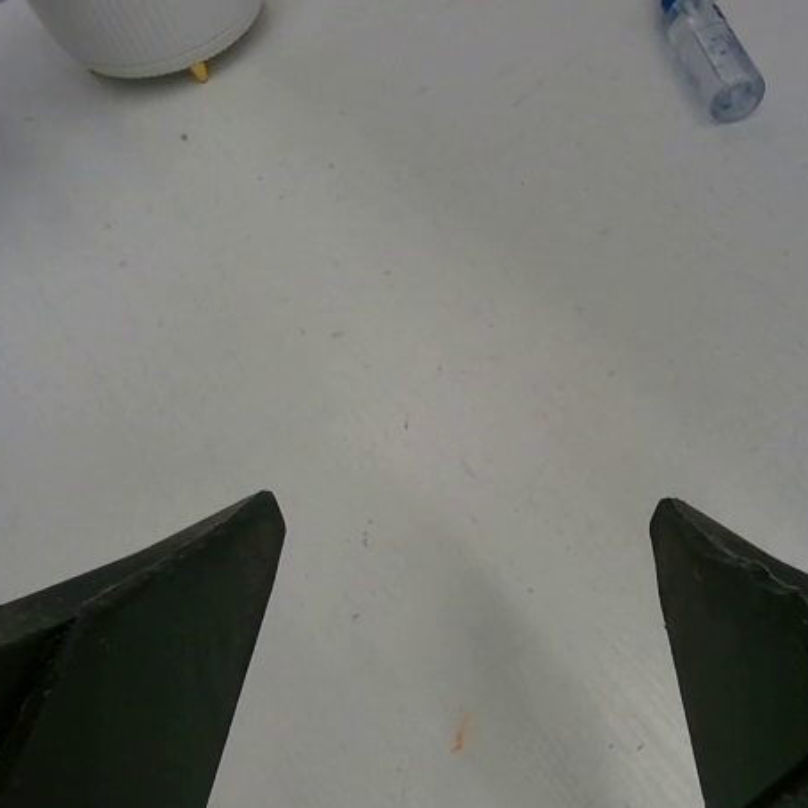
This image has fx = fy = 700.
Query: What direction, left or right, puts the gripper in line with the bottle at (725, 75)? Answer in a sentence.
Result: The side of the gripper that the bottle at (725, 75) is on is the right.
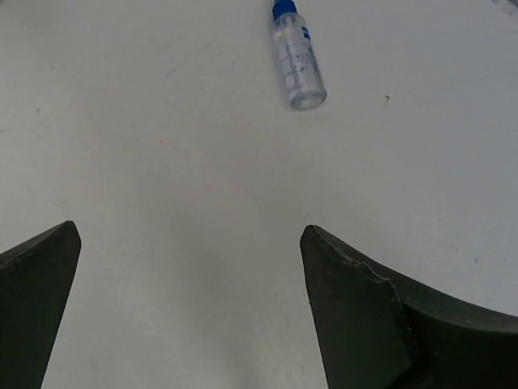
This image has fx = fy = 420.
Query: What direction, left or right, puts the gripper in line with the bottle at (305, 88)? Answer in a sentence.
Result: The side of the gripper that the bottle at (305, 88) is on is the right.
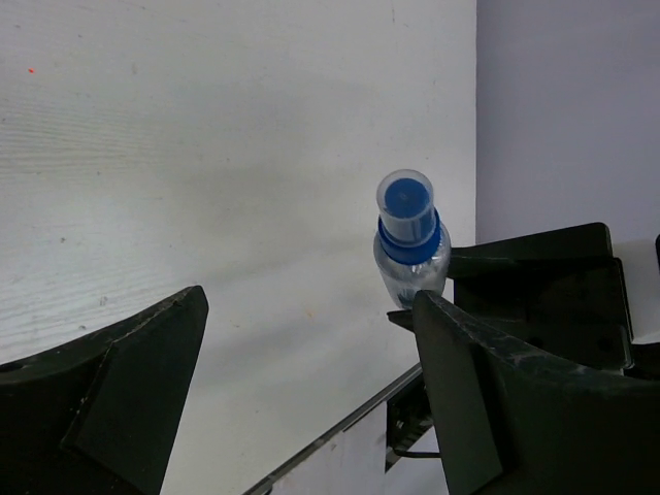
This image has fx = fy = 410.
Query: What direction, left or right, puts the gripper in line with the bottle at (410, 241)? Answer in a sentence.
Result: The side of the gripper that the bottle at (410, 241) is on is the right.
